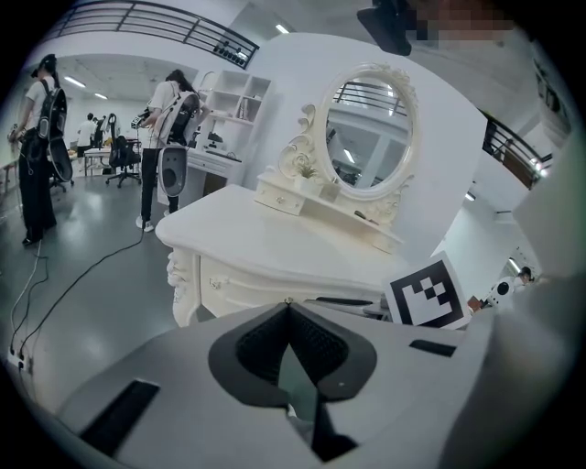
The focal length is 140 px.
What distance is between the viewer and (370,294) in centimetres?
31.4

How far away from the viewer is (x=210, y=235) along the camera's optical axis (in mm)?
232

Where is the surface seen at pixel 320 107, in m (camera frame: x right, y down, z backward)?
(0.114, -0.482, -0.416)

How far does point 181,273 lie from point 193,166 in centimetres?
158.4

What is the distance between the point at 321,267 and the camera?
0.936 feet

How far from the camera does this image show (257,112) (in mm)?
1362

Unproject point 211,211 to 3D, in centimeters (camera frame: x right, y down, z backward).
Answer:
(-19.2, -5.3, -30.7)

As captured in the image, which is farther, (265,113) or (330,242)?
(265,113)

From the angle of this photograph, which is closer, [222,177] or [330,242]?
[330,242]

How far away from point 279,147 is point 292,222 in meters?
1.603

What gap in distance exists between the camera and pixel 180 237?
0.648 ft

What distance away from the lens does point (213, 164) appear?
4.239ft

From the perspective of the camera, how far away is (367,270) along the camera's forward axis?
360mm

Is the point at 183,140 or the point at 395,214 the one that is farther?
the point at 183,140

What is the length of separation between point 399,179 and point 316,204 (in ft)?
1.589

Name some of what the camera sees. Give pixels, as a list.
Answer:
- oval mirror (372, 127)

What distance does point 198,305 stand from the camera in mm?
302

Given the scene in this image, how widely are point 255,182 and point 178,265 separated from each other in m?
1.836
